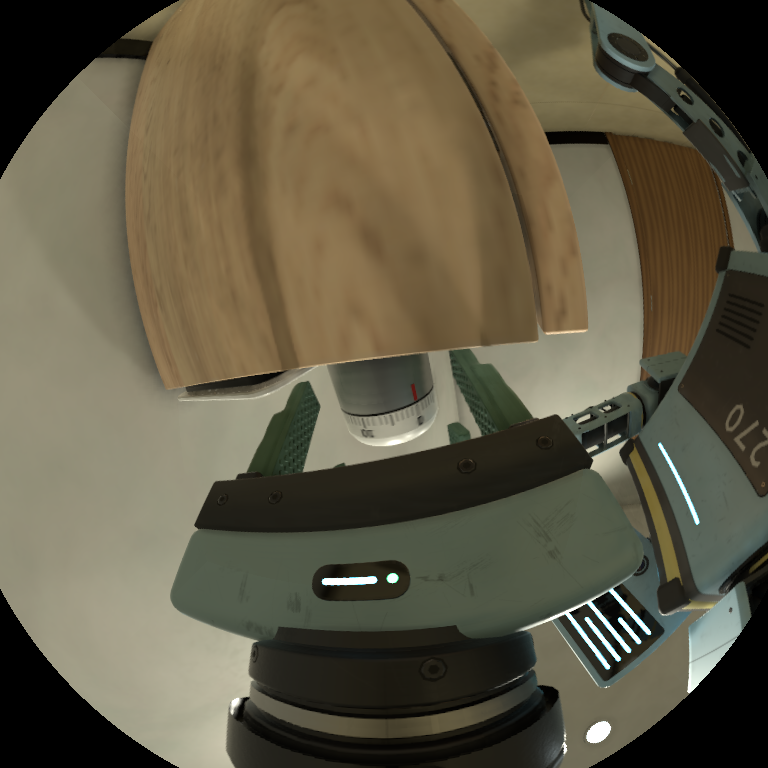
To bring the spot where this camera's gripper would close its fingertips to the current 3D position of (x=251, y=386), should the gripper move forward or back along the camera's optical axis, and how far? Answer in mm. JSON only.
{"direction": "forward", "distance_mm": 30}

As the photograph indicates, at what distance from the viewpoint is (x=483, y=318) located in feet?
0.279

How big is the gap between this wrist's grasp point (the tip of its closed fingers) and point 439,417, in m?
1.257

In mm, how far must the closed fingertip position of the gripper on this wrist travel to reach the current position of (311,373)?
433

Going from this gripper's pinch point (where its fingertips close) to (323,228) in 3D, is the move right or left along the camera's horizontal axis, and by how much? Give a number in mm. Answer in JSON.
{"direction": "left", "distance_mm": 23}

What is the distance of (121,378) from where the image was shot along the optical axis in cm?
21.9

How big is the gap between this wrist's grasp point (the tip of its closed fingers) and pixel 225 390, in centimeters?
14.3

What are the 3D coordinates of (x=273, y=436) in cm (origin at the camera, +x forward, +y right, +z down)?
(11.0, -5.0, 2.4)

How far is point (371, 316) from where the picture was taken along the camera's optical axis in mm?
103

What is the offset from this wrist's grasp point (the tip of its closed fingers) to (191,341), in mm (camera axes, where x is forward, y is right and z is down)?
(28, -163, -33)

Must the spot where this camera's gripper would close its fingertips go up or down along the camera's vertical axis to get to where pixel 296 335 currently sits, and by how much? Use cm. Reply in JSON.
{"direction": "up", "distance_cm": 2.0}

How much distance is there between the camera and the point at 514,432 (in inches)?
2.41

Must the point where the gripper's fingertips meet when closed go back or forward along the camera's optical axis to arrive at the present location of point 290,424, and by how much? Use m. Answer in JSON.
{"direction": "back", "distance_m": 0.036}

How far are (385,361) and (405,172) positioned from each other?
0.286ft

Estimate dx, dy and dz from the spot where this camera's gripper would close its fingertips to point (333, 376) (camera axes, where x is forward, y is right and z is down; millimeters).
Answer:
(-6, -27, 0)

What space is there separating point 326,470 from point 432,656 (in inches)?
2.09

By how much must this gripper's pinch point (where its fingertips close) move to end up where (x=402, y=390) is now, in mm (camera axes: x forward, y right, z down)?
(-15, 12, 7)

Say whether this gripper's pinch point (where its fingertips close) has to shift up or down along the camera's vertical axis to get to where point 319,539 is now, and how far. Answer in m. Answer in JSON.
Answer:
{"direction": "down", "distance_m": 0.037}

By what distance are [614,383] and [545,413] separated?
519 mm

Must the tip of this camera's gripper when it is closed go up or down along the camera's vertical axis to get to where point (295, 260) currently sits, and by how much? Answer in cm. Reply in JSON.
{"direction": "up", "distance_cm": 5.3}
